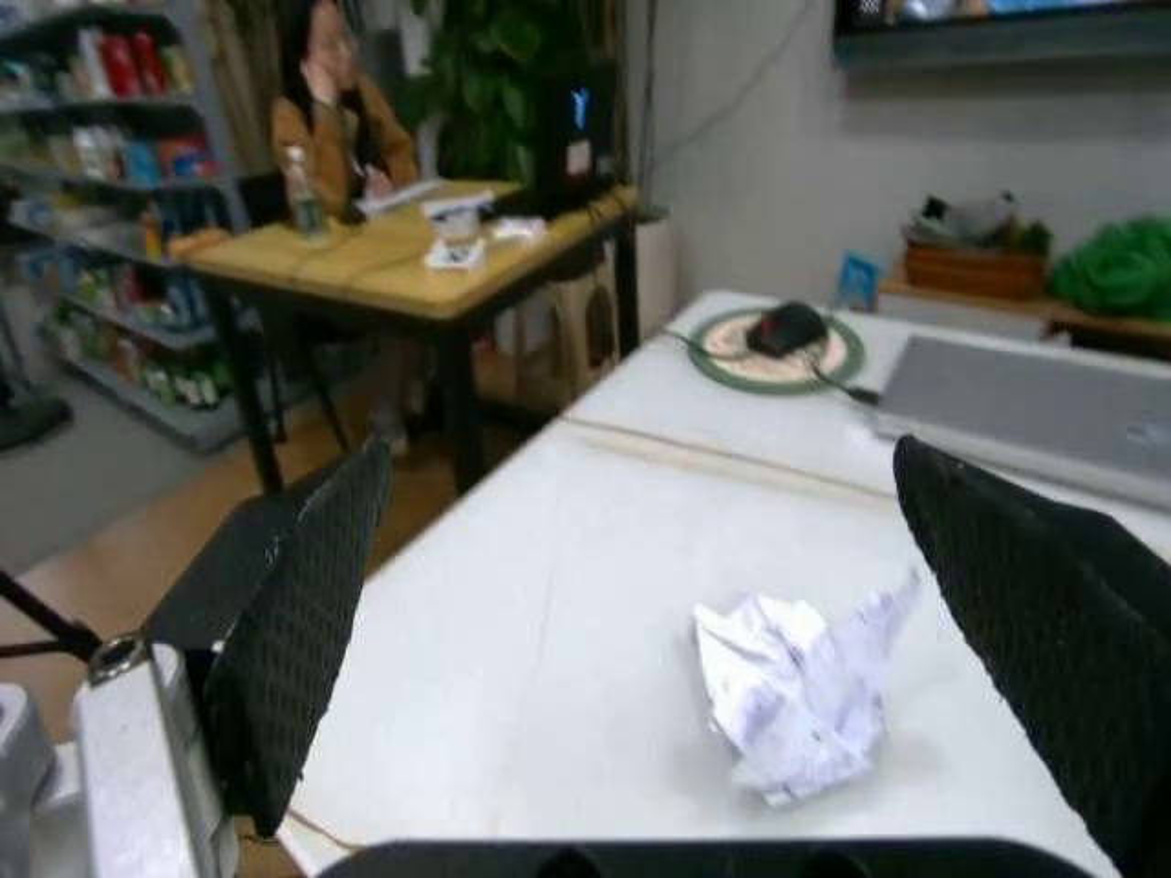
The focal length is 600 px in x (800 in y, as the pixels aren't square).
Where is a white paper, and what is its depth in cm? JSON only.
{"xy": [818, 745], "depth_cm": 34.3}
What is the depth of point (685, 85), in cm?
243.6
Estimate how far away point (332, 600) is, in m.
0.093
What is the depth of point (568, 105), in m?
1.440
